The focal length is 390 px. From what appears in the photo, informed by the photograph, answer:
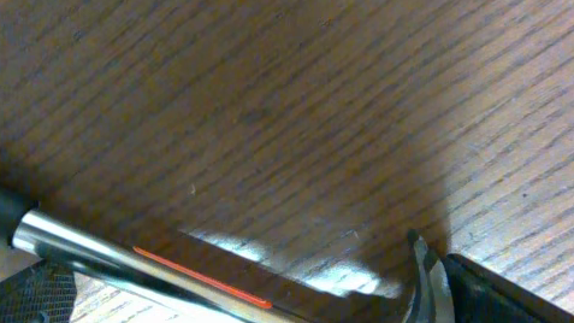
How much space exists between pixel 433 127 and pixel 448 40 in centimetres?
1.9

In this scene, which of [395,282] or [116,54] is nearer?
[116,54]

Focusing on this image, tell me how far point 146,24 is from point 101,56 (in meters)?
0.012

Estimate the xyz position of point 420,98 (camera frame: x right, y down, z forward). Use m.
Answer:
(0.029, -0.014, 0.088)

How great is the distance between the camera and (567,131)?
0.305 ft

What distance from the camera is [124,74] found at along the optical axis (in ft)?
0.268

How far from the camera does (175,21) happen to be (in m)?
0.079

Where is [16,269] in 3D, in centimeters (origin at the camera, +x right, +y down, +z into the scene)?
(-6.9, 2.7, 9.3)

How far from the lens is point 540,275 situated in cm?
10.3

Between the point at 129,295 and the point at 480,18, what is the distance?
0.341 feet

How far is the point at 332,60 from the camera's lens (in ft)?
0.277

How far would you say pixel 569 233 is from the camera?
10.1 centimetres

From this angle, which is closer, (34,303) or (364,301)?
(34,303)

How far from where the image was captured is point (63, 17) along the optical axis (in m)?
0.077

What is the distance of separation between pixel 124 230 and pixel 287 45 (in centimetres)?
5.8

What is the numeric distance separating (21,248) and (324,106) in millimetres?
76

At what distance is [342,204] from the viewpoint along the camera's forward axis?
0.094 metres

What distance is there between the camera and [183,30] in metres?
0.080

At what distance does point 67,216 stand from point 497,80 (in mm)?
103

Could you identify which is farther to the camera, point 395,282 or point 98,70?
point 395,282

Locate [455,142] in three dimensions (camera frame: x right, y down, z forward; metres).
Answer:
(0.038, -0.004, 0.092)
